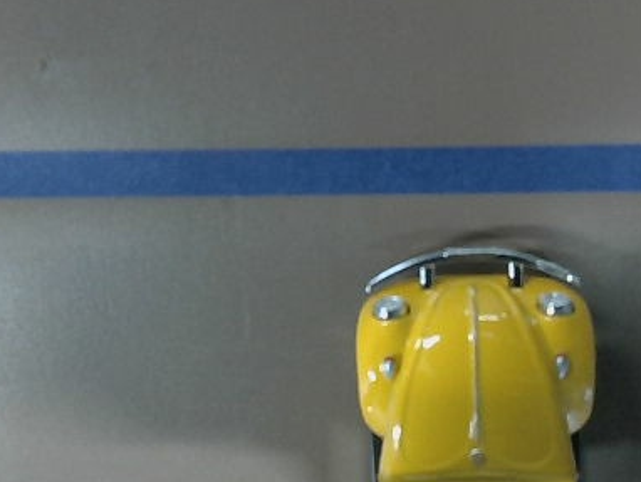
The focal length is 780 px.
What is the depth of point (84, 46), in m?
0.165
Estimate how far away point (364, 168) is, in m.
0.169
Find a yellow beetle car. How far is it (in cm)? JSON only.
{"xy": [474, 335], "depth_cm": 14.5}
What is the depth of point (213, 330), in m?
0.177
